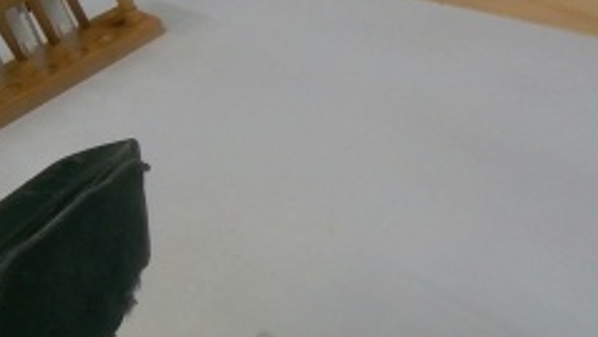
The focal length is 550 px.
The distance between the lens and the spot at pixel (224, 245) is 31 cm.
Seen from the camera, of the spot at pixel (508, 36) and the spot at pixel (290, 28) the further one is the spot at pixel (290, 28).
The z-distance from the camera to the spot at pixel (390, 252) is 28 cm.
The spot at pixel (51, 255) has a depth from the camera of 7 cm.
